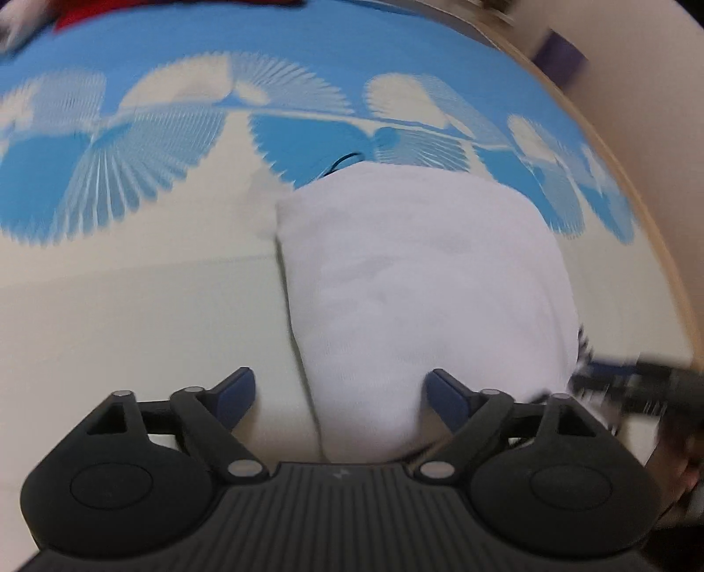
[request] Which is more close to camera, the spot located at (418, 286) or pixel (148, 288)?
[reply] spot located at (418, 286)
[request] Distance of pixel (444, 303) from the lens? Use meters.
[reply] 0.171
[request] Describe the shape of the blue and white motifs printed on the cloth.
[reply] The motifs are shaped like open fans with ribs spreading outward.
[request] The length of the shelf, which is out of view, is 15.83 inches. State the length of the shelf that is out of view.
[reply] The shelf is 15.83 inches long.
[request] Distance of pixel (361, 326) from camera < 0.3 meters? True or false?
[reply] true
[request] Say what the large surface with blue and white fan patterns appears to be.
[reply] It appears to be a patterned cloth covering a flat surface.
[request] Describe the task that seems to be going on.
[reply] A gripper seems to be reaching for a soft white item to pick it up or handle it.
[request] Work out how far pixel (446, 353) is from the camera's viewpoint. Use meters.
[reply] 0.162
